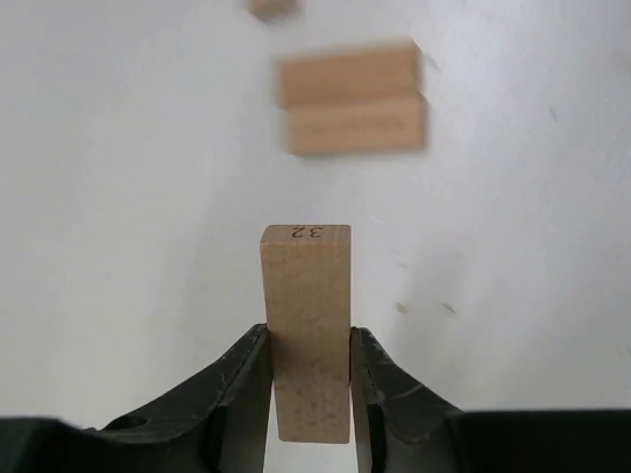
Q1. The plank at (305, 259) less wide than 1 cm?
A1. No.

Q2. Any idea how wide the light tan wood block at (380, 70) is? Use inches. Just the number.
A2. 1.0

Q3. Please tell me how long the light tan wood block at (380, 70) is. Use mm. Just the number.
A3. 77

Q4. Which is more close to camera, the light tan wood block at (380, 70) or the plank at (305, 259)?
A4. plank

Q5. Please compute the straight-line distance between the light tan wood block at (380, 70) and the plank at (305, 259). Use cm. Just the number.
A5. 15.1

